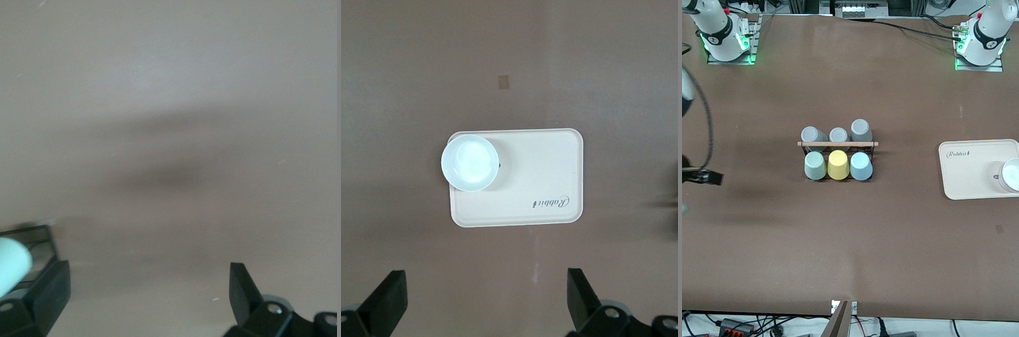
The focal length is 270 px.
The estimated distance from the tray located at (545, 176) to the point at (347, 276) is 52.3 cm.
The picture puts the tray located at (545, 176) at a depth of 63.0 cm.
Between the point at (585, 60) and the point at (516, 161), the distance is 27.1 cm.
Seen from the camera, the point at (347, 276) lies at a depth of 63.0 cm.
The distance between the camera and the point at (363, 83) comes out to 58.3 cm.
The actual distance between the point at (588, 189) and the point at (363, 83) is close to 55.5 cm.
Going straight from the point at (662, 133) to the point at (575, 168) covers 21.8 cm.
